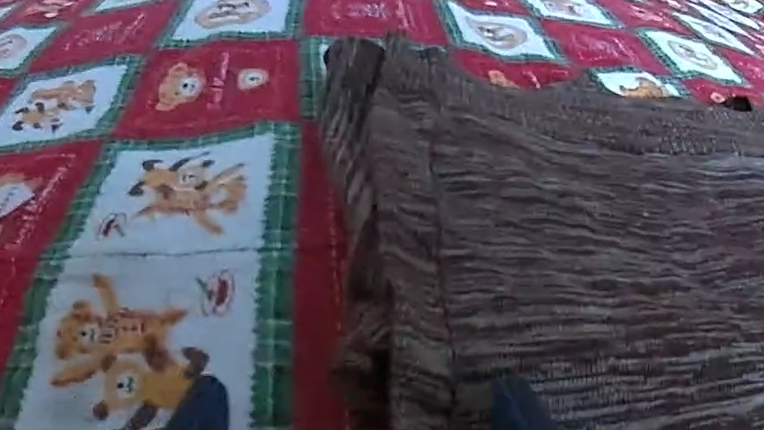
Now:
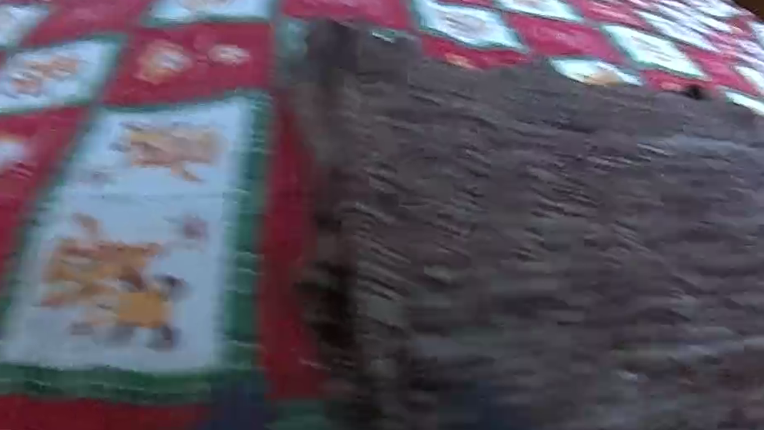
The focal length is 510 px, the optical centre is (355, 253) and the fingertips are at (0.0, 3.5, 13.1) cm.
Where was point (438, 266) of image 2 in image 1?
[485, 312]
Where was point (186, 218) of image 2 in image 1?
[209, 278]
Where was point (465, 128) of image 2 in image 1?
[509, 154]
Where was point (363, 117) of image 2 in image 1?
[403, 143]
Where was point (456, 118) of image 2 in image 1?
[500, 143]
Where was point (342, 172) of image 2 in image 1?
[379, 210]
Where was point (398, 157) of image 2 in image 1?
[440, 190]
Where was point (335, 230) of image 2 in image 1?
[373, 294]
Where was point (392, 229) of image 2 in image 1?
[435, 275]
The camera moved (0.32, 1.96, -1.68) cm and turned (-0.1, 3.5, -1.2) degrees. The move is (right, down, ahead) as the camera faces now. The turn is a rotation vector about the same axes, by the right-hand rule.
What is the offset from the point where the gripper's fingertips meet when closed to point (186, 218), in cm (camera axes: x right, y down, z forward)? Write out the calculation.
Match in image 1: (209, 278)
Lens distortion: small
Without the rotation = (209, 278) rotated by (0.1, -3.5, 1.2) degrees = (174, 274)
Parallax in y = 274 - 218 = 56 px
Pixels from centre = 274 - 253 = 21 px
Depth = (focal length * move down - pixels from centre * move ahead) / parallax = (510 * 1.96 - 21 * (-1.68)) / 56 = (999.6 - (-35.28)) / 56 = 1034.88 / 56 = 18.5 cm
Right of the camera: about -6.4 cm
Down from the camera: about -1.3 cm
Offset = (right, down, depth) - fingertips = (-6.4, -1.3, 18.5) - (0.0, 3.5, 13.1) = (-6.4, -4.8, 5.4) cm
Between the fingers? no
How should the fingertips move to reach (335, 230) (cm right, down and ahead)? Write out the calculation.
Match in image 1: (373, 294)
Lens distortion: small
Without the rotation = (373, 294) rotated by (0.1, -3.5, 1.2) degrees = (341, 293)
Parallax in y = 293 - 230 = 63 px
Pixels from centre = 293 - 253 = 40 px
Depth = (focal length * move down - pixels from centre * move ahead) / parallax = (510 * 1.96 - 40 * (-1.68)) / 63 = (999.6 - (-67.2)) / 63 = 1066.8 / 63 = 16.9 cm
Right of the camera = (x - centre x) * depth / focal length = (335 - 355) * 16.9 / 510 = -0.7 cm
Down from the camera = (y - centre y) * depth / focal length = (230 - 253) * 16.9 / 510 = -0.8 cm
Offset = (right, down, depth) - fingertips = (-0.7, -0.8, 16.9) - (0.0, 3.5, 13.1) = (-0.7, -4.3, 3.8) cm
Between the fingers? no
